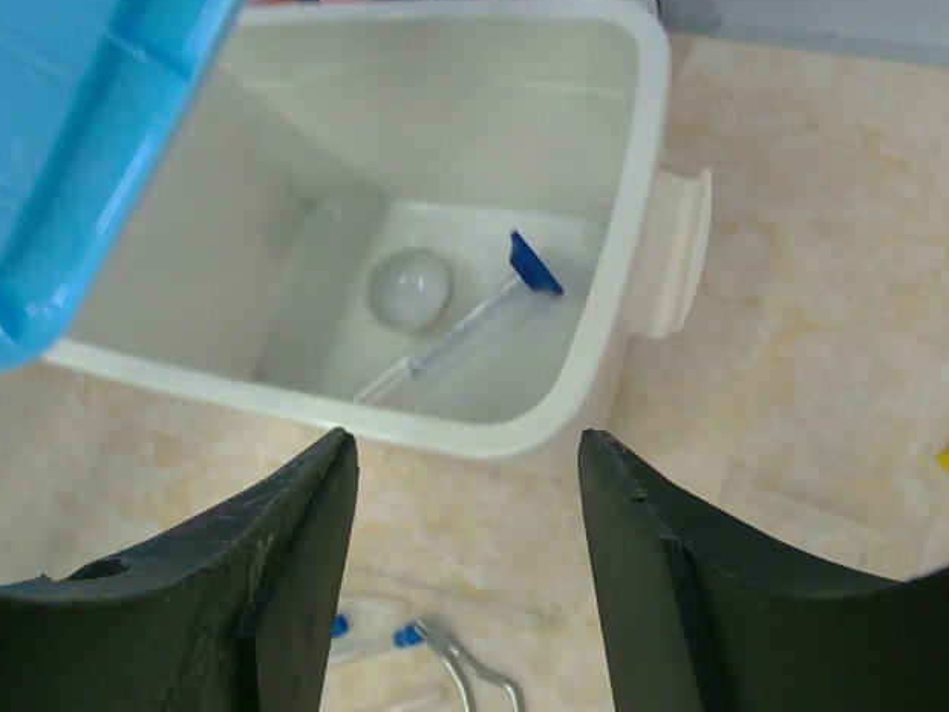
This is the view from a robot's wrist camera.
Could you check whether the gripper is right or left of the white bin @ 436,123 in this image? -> right
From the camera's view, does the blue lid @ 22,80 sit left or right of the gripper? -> left
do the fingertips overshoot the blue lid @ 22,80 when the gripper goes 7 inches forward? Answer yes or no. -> yes
